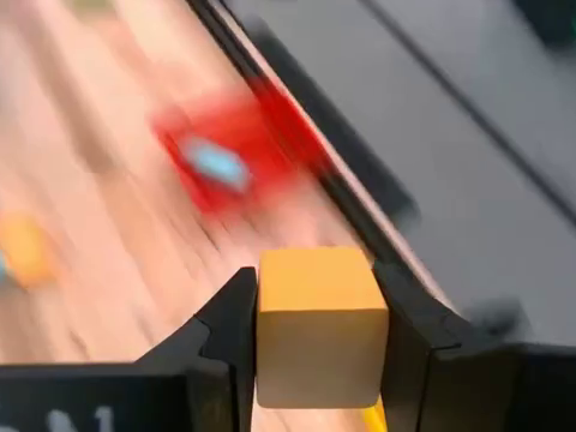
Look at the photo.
<question>how far away is the point at [461, 329] from the point at [337, 231]
Give it in cm. Tell me briefly.</question>
<answer>Just about 37.4 cm.</answer>
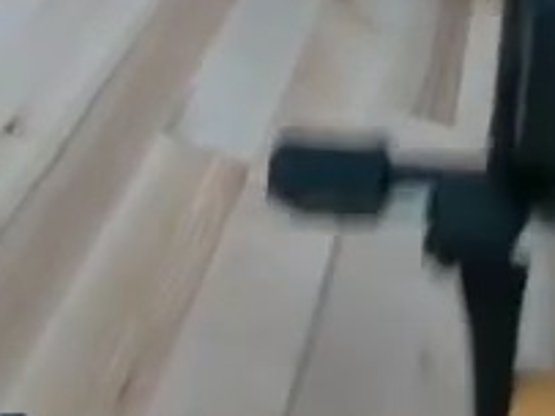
<question>how far away is the point at [179, 97] from the point at [493, 354]
Give it in cm. Tell me briefly.</question>
<answer>Just about 22.7 cm.</answer>
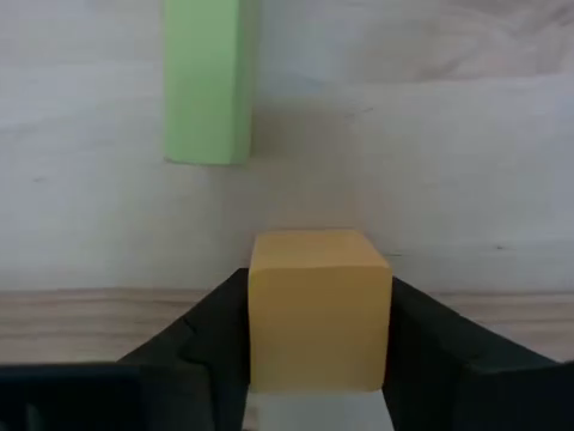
<question>how far away is the point at [206, 54] from the point at [468, 34]
Give it in cm. Tell me briefly.</question>
<answer>Just about 6.6 cm.</answer>
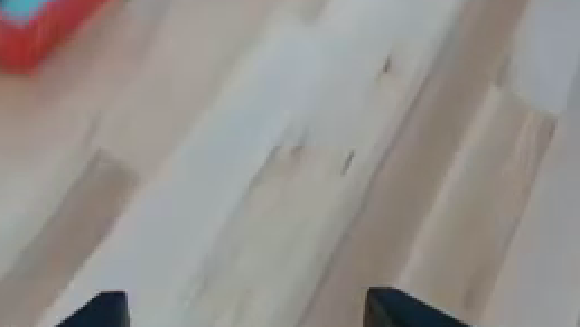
<question>how far away is the point at [312, 14] from the point at [43, 283]
Give it in cm. Tell me briefly.</question>
<answer>Just about 23.6 cm.</answer>
